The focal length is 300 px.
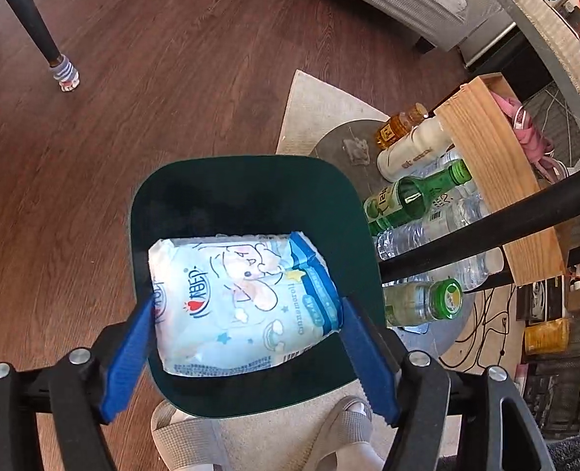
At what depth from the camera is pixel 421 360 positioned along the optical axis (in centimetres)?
7.6

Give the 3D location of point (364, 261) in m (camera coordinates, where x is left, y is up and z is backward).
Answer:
(-0.077, -0.027, -0.298)

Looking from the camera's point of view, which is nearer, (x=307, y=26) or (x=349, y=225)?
(x=349, y=225)

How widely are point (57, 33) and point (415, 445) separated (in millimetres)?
938

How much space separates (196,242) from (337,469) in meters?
0.527

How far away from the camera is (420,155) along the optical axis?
0.443 meters

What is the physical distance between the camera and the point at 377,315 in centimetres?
28.3

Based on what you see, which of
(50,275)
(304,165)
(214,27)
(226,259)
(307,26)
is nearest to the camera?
(226,259)

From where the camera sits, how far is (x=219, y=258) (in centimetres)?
11.3

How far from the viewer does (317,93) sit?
2.318ft

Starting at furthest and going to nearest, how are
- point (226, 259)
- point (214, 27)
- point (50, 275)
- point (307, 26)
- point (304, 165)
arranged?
point (307, 26) → point (214, 27) → point (50, 275) → point (304, 165) → point (226, 259)

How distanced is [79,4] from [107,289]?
0.825 metres

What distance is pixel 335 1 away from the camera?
0.911 meters

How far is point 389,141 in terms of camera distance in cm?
52.2

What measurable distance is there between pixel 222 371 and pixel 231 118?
584 mm

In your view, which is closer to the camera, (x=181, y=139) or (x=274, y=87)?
(x=181, y=139)

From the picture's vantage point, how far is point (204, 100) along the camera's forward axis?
0.578 m

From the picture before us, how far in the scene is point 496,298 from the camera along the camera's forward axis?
32.07 inches

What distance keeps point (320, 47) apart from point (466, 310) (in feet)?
2.648

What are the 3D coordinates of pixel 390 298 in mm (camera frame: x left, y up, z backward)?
(-137, -85, -383)

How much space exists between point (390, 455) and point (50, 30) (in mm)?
965

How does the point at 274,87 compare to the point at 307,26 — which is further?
the point at 307,26

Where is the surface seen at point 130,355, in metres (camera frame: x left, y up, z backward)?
(0.047, -0.037, -0.075)
